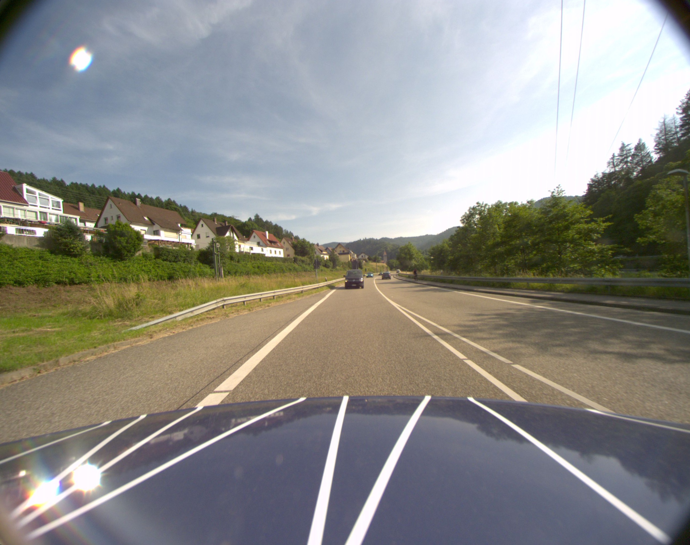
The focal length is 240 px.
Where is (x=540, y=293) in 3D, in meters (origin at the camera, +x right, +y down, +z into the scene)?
(10.53, 1.00, 13.15)

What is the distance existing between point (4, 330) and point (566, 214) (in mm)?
30809

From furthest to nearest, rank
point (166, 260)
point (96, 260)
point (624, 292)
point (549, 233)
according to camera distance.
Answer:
1. point (166, 260)
2. point (96, 260)
3. point (549, 233)
4. point (624, 292)

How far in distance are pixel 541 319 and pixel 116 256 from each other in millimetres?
41007

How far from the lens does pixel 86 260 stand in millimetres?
25557

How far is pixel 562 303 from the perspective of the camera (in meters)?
10.7

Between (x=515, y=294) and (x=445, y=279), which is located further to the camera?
(x=445, y=279)

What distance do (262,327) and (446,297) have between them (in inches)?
430

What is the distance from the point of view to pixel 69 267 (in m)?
23.5

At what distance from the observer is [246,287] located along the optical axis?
17.2 metres

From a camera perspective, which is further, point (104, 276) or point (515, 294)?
point (104, 276)

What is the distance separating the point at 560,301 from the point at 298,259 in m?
67.6

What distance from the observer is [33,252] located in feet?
76.8

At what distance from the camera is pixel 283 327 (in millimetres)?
7860

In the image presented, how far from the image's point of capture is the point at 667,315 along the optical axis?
7.53 meters

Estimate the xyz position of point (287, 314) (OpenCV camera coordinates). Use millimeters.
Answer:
(-2489, 1691, 10316)

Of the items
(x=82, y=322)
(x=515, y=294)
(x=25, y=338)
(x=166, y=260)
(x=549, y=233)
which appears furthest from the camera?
(x=166, y=260)

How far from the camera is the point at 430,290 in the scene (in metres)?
19.3

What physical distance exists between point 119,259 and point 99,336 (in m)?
31.3

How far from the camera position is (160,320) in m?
8.87

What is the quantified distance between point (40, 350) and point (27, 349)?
12.7 inches

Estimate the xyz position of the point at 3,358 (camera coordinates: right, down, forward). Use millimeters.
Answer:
(-6504, 1570, 4591)
